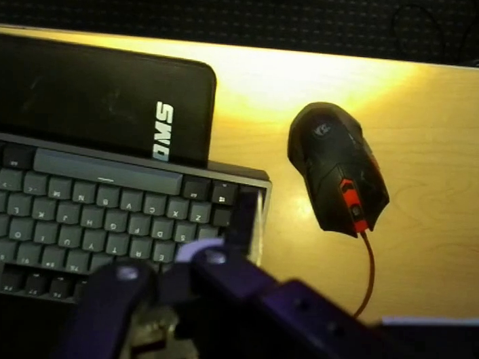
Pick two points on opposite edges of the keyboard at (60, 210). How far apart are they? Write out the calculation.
Actual size ≈ 12.4 cm
Endpoints: (47, 298), (71, 145)
Apparent size = √((71 - 47)² + (298 - 145)²) = 155 px
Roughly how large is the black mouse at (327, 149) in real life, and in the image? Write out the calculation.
Actual size ≈ 12.2 cm
Endpoints: (307, 105), (365, 230)
Apparent size = √((365 - 307)² + (230 - 105)²) = 138 px
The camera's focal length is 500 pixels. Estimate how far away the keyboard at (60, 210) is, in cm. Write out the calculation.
Depth = focal length × actual size / apparent size = 500 × 12.4 / 155 = 40.0 cm
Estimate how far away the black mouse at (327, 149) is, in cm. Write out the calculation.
Depth = focal length × actual size / apparent size = 500 × 12.2 / 138 = 44.2 cm
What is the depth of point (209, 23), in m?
1.167
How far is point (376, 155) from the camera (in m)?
0.459
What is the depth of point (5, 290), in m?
0.394
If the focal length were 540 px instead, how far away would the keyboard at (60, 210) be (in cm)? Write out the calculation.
Depth = focal length × actual size / apparent size = 540 × 12.4 / 155 = 43.2 cm
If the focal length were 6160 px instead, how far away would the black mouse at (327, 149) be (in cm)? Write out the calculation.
Depth = focal length × actual size / apparent size = 6160 × 12.2 / 138 = 544.6 cm
